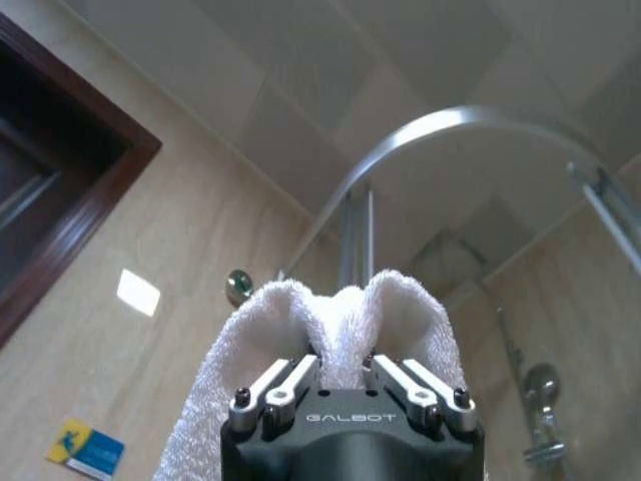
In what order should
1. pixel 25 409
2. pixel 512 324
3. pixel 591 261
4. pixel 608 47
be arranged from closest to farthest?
pixel 25 409 → pixel 608 47 → pixel 591 261 → pixel 512 324

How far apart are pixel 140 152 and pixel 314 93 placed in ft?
2.020

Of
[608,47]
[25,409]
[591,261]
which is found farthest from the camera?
[591,261]

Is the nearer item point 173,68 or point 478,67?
point 478,67

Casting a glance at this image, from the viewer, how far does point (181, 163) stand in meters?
1.158

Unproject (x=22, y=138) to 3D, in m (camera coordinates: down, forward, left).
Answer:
(-0.237, 0.971, 0.903)

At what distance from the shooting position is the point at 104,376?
2.416 ft

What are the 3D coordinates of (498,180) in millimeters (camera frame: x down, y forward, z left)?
(-182, 1230, -660)

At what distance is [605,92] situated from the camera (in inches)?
42.30

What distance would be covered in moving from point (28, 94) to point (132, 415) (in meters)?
0.878

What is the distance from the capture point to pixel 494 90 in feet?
3.664

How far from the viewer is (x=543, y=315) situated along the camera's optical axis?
1.193 metres

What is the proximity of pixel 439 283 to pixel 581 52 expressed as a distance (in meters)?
0.755

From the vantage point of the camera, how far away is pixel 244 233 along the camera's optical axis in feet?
3.893

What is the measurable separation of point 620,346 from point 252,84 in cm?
136.2

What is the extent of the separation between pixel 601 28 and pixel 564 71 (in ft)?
0.377

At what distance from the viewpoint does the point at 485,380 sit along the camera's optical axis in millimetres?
1262

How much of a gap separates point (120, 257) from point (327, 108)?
77.5 centimetres

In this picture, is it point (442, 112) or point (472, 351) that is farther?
point (472, 351)

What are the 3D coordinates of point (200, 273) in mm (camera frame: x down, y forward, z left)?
(65, 1001, 379)

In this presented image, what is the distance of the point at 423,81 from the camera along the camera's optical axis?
1.133 m

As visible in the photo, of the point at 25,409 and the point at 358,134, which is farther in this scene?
the point at 358,134

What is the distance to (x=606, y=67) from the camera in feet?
3.419
